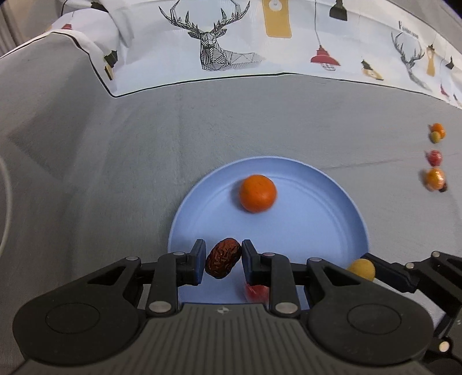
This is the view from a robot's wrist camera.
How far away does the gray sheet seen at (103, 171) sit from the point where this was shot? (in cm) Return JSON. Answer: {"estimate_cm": 24.9}
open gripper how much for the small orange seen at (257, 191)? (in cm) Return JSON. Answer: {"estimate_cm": 3.7}
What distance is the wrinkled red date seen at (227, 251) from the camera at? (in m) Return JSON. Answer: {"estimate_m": 0.131}
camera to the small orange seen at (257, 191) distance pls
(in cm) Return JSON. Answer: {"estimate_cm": 20.5}
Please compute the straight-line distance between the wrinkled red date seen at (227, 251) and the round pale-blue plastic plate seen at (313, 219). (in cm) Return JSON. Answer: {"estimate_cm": 12.4}
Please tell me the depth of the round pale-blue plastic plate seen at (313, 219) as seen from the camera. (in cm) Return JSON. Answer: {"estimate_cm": 21.3}
